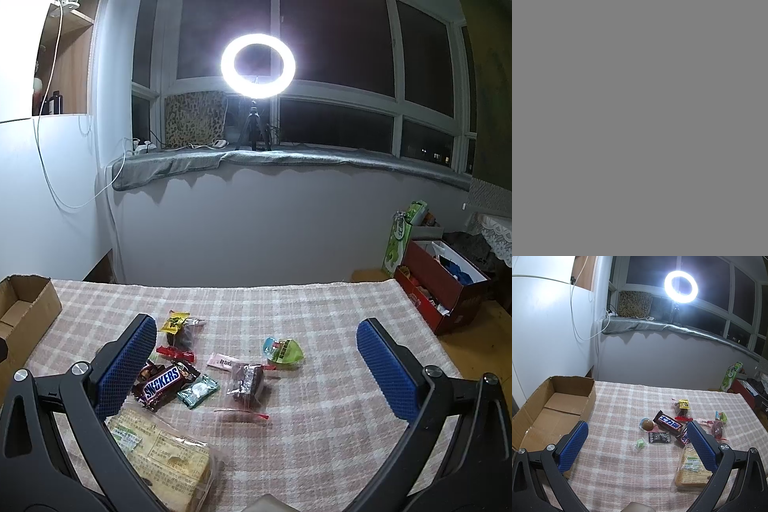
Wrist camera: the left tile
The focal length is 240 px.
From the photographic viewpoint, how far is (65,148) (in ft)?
1.602

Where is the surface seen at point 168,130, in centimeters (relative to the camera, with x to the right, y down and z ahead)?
(-50.7, -72.3, 120.9)

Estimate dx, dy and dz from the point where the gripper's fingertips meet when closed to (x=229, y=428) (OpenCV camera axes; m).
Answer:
(-0.027, 0.145, 0.073)

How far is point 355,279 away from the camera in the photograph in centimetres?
91.6

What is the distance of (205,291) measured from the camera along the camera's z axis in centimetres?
41.5

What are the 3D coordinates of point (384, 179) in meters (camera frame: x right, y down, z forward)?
(0.461, -0.271, 0.751)

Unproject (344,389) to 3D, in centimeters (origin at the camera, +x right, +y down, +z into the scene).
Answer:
(10.5, 15.9, 24.4)

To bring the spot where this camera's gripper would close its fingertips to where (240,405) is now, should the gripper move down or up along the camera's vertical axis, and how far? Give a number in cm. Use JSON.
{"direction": "down", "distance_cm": 13.2}

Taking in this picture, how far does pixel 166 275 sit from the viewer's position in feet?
2.927

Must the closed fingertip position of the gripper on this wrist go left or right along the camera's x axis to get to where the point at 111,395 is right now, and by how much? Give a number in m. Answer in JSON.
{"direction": "left", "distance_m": 0.049}

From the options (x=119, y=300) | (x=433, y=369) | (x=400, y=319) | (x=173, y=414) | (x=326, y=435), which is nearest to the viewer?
(x=433, y=369)

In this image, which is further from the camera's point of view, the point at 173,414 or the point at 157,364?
the point at 157,364

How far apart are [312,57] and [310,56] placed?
16 mm

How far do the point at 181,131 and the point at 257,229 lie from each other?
2.815ft

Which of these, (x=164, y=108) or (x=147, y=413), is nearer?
(x=147, y=413)

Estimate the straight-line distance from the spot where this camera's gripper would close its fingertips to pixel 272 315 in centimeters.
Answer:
24.4

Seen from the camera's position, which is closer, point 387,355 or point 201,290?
point 387,355

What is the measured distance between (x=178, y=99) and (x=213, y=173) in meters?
0.835

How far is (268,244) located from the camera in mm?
846

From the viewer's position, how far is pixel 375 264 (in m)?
0.921

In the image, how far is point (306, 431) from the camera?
0.651 feet

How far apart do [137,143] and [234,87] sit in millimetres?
548

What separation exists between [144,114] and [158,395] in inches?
56.73

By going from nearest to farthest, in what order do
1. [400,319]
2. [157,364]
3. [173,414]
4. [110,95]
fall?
[173,414]
[157,364]
[400,319]
[110,95]

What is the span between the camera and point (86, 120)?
0.556 m

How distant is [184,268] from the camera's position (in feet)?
2.881

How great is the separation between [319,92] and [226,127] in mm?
625
